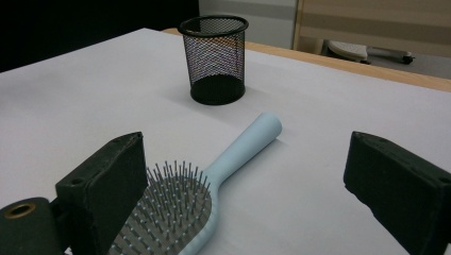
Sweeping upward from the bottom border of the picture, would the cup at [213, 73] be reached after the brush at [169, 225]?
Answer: Yes.
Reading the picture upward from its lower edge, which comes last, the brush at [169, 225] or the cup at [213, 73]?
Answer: The cup.
